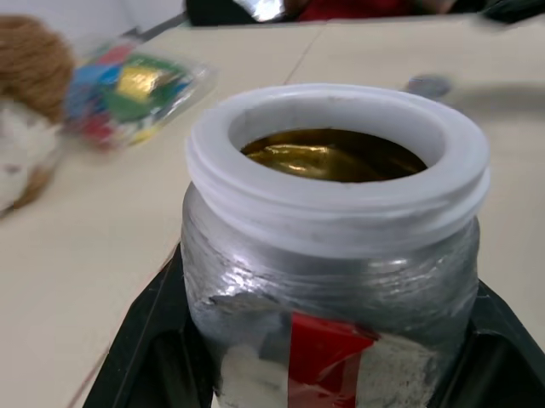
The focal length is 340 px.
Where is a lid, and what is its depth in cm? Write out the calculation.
Position in the image: (427, 86)
Endpoints: (409, 79), (449, 91)
Size in the image = √((449 - 409)² + (91 - 79)²) = 42 px
True size ≈ 5.1 cm
Distance from the camera = focal length · true size / size in the image = 340 · 5.1 / 42 = 41.3 cm
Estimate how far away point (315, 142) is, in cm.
7.0
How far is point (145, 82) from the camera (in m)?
0.364
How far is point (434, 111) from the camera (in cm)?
6.1
